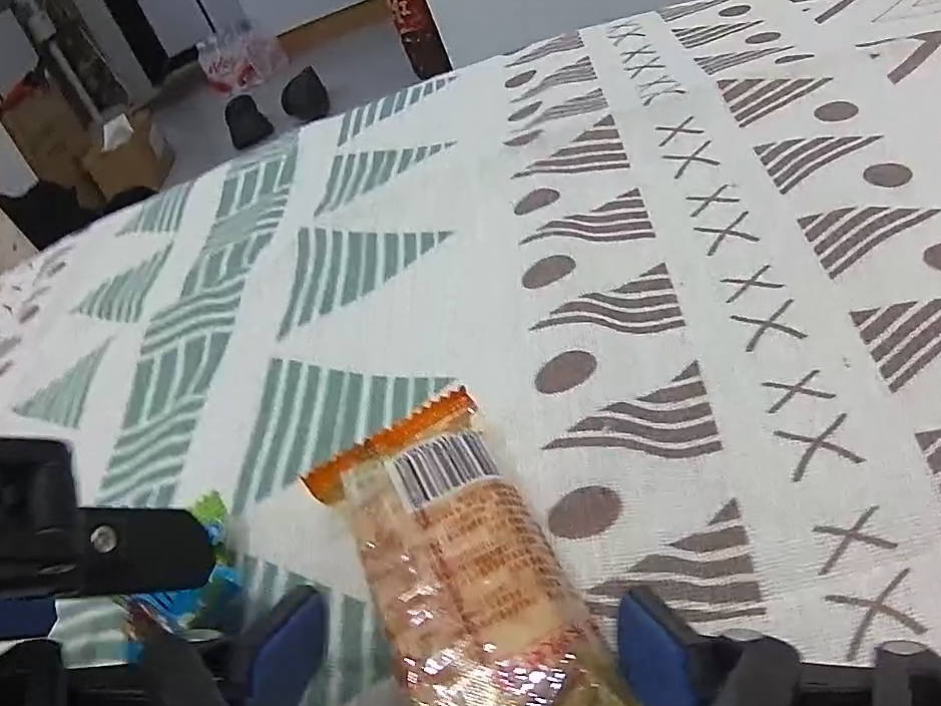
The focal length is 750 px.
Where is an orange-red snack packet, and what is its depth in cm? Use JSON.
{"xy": [501, 659], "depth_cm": 12.2}
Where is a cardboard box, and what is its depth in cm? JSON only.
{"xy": [145, 160], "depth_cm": 176.9}
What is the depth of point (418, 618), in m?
0.132
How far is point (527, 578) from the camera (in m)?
0.131
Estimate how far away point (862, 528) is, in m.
0.143
